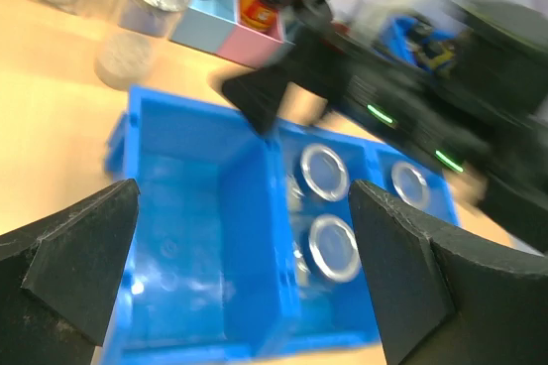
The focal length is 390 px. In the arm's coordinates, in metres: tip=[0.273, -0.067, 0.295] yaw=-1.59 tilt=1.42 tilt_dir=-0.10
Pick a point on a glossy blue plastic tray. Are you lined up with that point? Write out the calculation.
Glossy blue plastic tray: at (210, 293)
Spot straight below the gripper: (105, 291)
Gap right in the picture: about 0.109 m
Gap up in the picture: about 0.006 m
Picture right, in the arm's axes = (cos(yaw), sin(yaw)) = (cos(-1.59), sin(-1.59)) = (-0.019, -1.000)
Picture up, in the arm's axes = (-sin(yaw), cos(yaw)) = (1.000, -0.019)
Move = gap right * picture right + gap up * picture up = 0.109 * (-0.019, -1.000) + 0.006 * (1.000, -0.019) = (0.004, -0.109) m
Goal = tip + move = (0.273, -0.067) + (0.004, -0.109) = (0.277, -0.176) m
Length of the move = sqrt(0.004^2 + (-0.109)^2) = 0.109 m
Lined up (within 0.02 m)? 0.109 >= 0.02, so no
